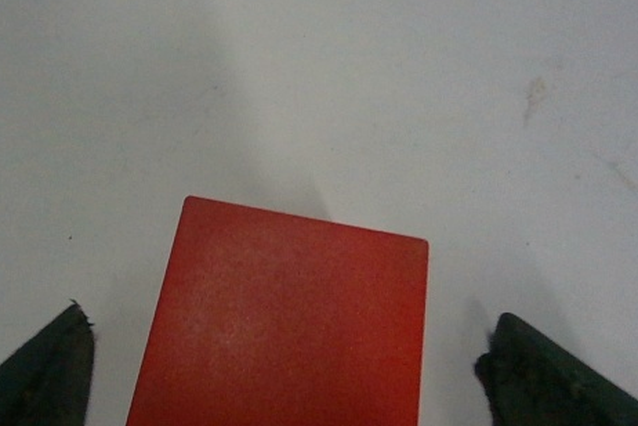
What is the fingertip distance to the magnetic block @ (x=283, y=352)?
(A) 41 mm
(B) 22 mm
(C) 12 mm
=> B
